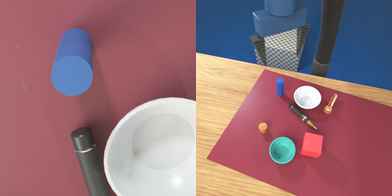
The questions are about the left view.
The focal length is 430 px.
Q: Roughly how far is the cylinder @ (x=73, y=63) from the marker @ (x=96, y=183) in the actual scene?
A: approx. 14.6cm
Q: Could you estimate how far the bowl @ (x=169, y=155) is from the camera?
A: approx. 38.6cm
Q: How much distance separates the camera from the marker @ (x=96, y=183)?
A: approx. 37.9cm
